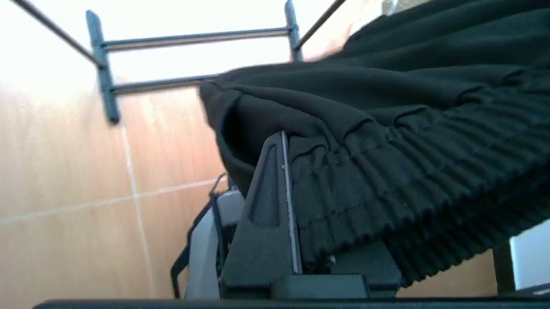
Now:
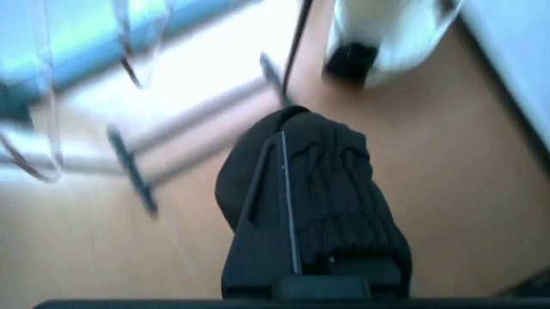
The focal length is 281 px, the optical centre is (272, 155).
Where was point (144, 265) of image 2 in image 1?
[84, 172]
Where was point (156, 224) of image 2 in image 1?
[112, 133]
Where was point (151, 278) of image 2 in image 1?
[87, 188]
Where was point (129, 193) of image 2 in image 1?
[94, 86]
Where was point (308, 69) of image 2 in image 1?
[328, 34]
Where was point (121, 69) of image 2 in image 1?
out of view
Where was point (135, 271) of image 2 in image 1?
[70, 175]
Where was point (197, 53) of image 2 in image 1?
out of view
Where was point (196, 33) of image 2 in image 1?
out of view
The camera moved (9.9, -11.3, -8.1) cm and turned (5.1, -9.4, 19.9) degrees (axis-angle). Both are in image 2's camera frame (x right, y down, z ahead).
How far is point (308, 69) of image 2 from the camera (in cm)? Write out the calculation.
Same point in image 1: (328, 34)
Lens distortion: small
Corrected for the turn = (328, 34) rotated by (-5.1, 9.4, -19.9) degrees = (333, 39)
Shift in y = 39 - 69 = -30 px
Pixels from centre = 39 - 155 = -116 px
Depth = (focal length * move down - pixels from centre * move ahead) / shift = (281 * (-11.3) - (-116) * (-8.1)) / (-30) = (-3175.3 - 939.6) / (-30) = -4114.9 / (-30) = 137.2 cm
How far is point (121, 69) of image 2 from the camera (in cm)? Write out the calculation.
Same point in image 1: out of view, so can't triangulate
Estimated depth ~ 132.2 cm
